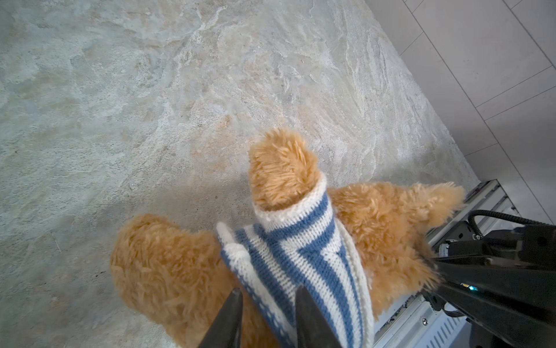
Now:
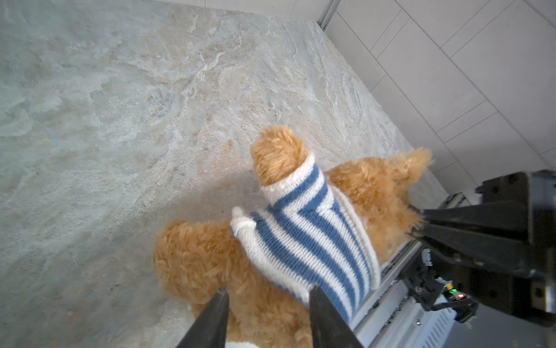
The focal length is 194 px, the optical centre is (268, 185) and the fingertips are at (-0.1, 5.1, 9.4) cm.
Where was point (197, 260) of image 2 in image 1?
[158, 281]
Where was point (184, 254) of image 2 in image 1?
[144, 270]
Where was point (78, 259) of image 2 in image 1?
[62, 245]
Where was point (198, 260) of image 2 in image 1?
[159, 282]
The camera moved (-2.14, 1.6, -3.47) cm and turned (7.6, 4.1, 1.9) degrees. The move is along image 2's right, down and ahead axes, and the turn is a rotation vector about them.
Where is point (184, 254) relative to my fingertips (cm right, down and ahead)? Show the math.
In image 1: (144, 270)
Lens distortion: small
With the camera's turn undone = (144, 270) rotated by (-7.6, -4.1, -1.9) degrees = (117, 313)
Shift in x = 117 - 184 = -67 px
Pixels from centre = 117 - 268 = -151 px
Depth = (focal length · move right - pixels from centre · move ahead) / shift = (194 · (-2.14) - (-151) · (-3.47)) / (-67) = (-415.16 - 523.97) / (-67) = -939.13 / (-67) = 14.0 cm
Right of the camera ≈ -6.0 cm
Down from the camera ≈ 4.7 cm
Offset = (right, down, depth) - fingertips = (-6.0, 4.7, 14.0) - (-0.1, 5.1, 9.4) = (-5.9, -0.4, 4.6) cm
If I closed now, would that point be between the fingertips? no
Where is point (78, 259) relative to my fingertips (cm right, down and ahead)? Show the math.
In image 1: (62, 245)
Lens distortion: small
With the camera's turn undone = (62, 245) rotated by (-7.6, -4.1, -1.9) degrees = (19, 290)
Shift in x = 19 - 78 = -59 px
Pixels from centre = 19 - 268 = -249 px
Depth = (focal length · move right - pixels from centre · move ahead) / shift = (194 · (-2.14) - (-249) · (-3.47)) / (-59) = (-415.16 - 864.03) / (-59) = -1279.19 / (-59) = 21.7 cm
Right of the camera ≈ -21.3 cm
Down from the camera ≈ 7.7 cm
Offset = (right, down, depth) - fingertips = (-21.3, 7.7, 21.7) - (-0.1, 5.1, 9.4) = (-21.2, 2.6, 12.3) cm
If I closed now, would that point be between the fingertips? no
